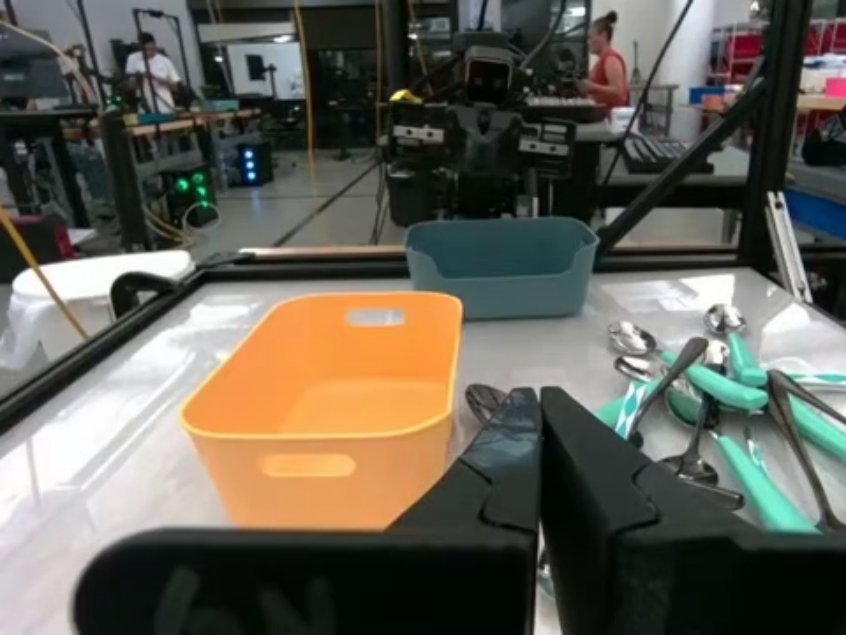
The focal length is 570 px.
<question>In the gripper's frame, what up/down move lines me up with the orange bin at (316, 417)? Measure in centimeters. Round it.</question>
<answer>15 cm down</answer>
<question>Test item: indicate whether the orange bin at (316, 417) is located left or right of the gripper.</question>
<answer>Left</answer>
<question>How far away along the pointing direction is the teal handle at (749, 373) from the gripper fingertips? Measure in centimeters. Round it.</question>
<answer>27 cm</answer>
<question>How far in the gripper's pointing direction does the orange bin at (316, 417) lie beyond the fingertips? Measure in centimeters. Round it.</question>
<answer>27 cm</answer>
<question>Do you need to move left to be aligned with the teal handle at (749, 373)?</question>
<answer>No</answer>
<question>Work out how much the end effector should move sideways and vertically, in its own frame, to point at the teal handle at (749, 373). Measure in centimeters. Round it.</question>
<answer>18 cm to the right / 12 cm down</answer>
